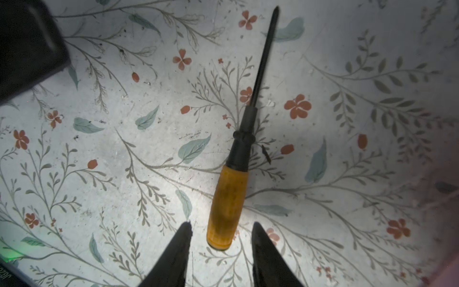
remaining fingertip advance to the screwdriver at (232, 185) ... 0.02 m.
